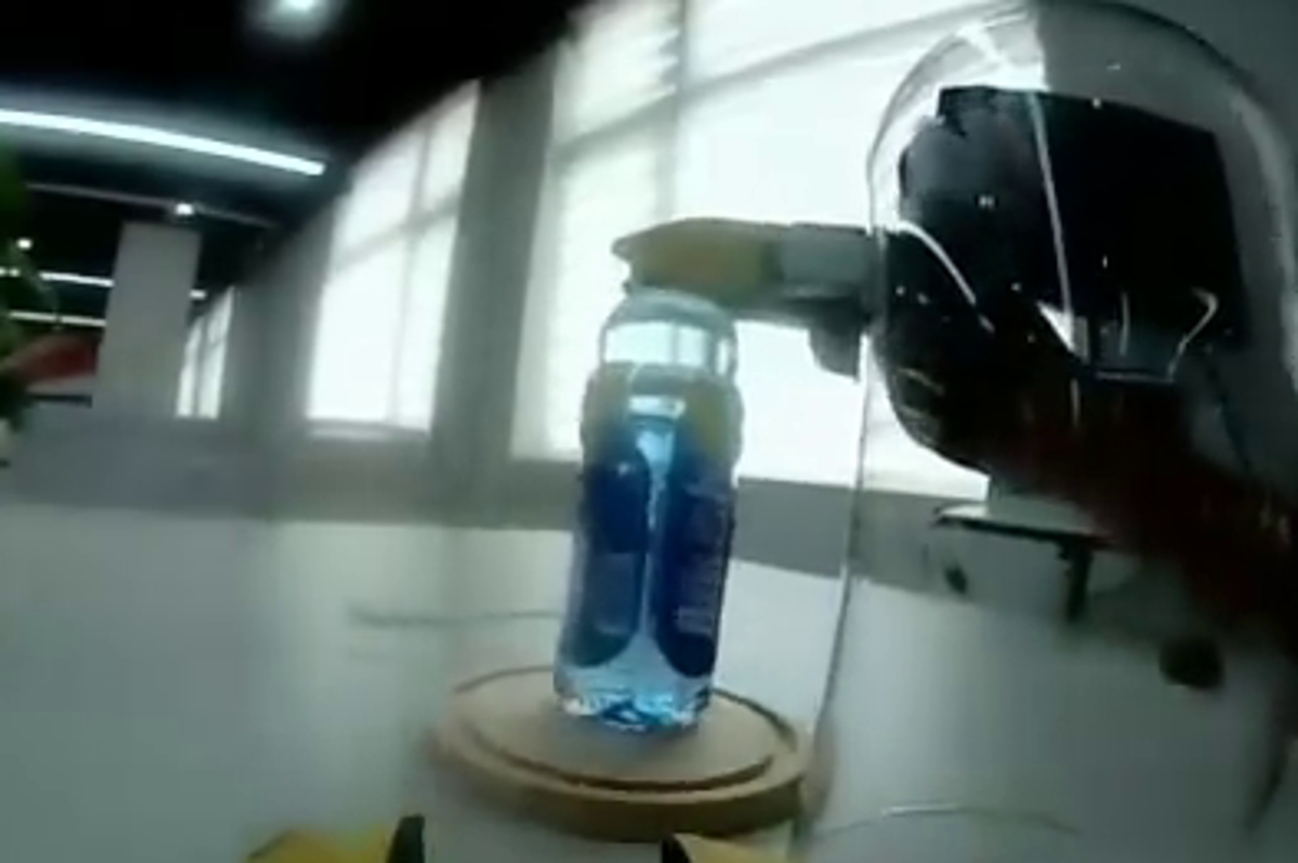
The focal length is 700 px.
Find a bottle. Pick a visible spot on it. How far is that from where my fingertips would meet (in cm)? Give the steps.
Where the fingertips would meet: at (561, 806), depth ≈ 12.4 cm
Bottle: at (660, 403), depth ≈ 26.5 cm
Ahead = object depth - fingertip depth = 26.5 - 12.4 = 14.1 cm
Right of the fingertips ≈ 3.5 cm
Down from the fingertips ≈ -10.2 cm
Distance = √(ahead² + right² + down²) = √(14.1² + 3.5² + (-10.2)²) = 17.8 cm
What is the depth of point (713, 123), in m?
1.743
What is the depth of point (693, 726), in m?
0.300
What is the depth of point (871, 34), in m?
1.319
